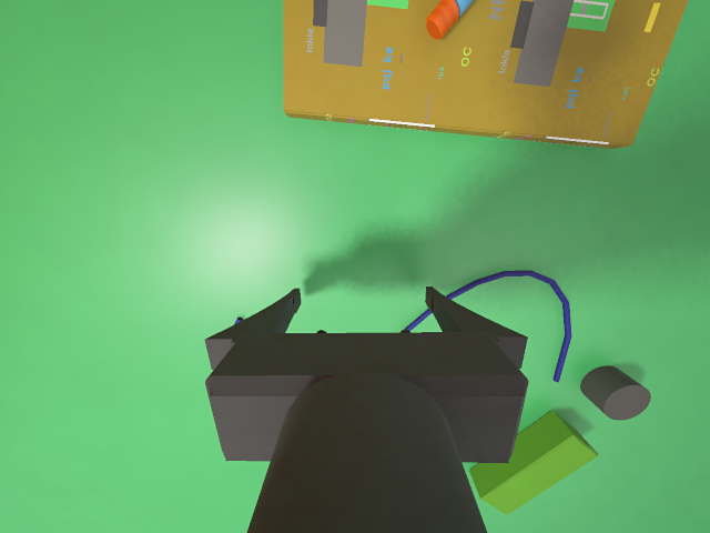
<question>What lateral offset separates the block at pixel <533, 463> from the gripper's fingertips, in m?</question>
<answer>0.138 m to the right</answer>
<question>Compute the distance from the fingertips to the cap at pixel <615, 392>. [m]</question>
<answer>0.200 m</answer>
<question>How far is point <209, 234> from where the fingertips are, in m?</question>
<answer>0.110 m</answer>
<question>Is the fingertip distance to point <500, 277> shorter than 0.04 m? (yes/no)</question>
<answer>no</answer>
